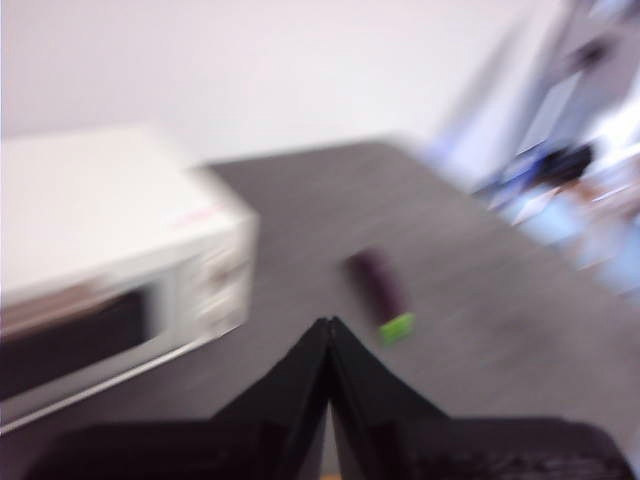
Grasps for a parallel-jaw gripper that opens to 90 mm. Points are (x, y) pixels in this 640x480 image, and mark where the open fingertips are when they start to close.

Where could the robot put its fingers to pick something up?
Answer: [[351, 292], [407, 311]]

